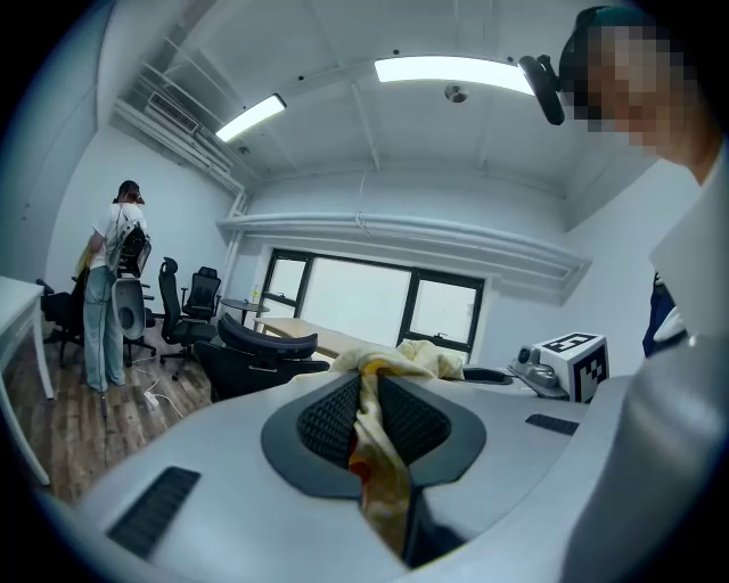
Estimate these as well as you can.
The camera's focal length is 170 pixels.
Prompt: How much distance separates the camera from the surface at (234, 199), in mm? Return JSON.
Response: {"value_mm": 2980}

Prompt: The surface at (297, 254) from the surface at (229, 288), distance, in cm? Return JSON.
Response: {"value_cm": 178.1}

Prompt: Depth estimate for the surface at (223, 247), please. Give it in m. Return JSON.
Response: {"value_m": 3.041}

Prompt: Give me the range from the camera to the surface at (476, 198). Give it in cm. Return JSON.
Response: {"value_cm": 194.5}

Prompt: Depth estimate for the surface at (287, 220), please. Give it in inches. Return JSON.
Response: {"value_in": 87.0}

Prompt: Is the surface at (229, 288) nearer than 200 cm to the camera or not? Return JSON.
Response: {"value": false}

